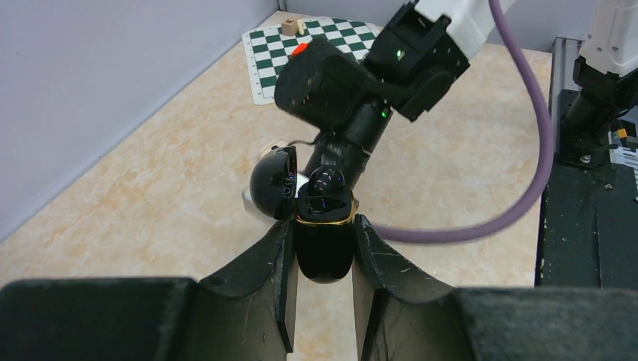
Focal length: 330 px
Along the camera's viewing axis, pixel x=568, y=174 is 0.492 m out.
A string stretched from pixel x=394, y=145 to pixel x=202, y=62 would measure 0.506 m.
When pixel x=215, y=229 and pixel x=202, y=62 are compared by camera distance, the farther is pixel x=202, y=62.
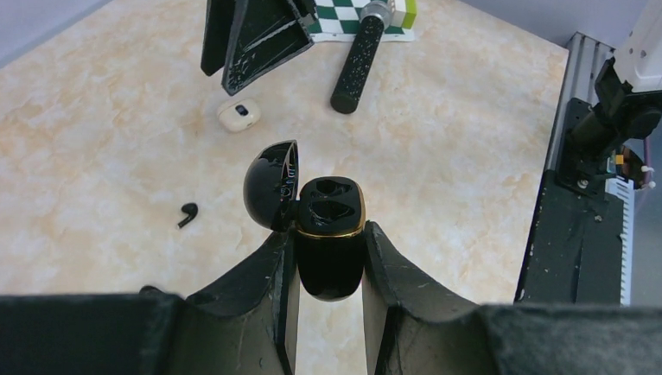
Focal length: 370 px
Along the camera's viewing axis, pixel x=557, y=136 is 0.580 m out.
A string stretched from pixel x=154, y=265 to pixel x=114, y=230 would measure 0.061 m.
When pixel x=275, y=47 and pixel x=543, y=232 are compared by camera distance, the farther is pixel x=543, y=232.
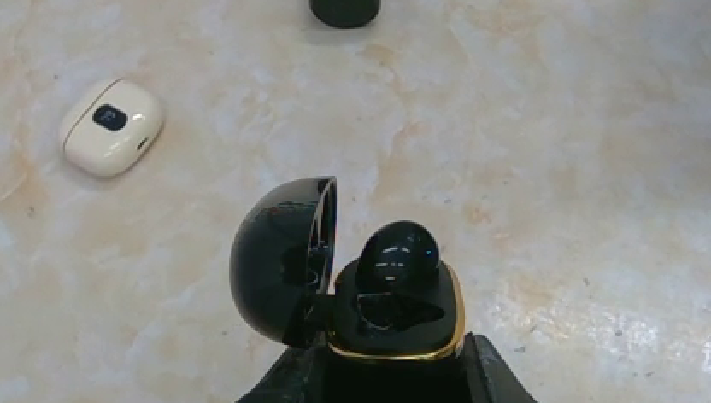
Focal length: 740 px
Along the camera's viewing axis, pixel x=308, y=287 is 0.119 m out.
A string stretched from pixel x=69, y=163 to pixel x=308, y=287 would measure 0.326 m.
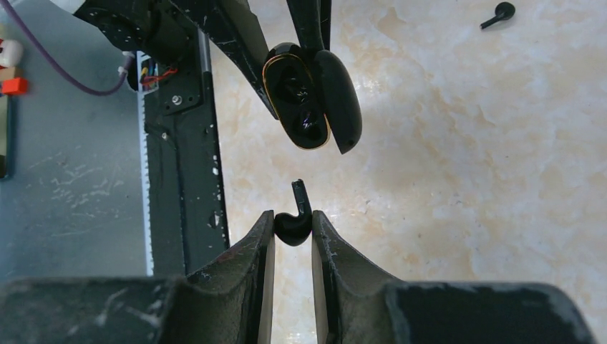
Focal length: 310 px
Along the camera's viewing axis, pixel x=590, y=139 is 0.272 m out.
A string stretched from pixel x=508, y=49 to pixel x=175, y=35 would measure 0.398 m.
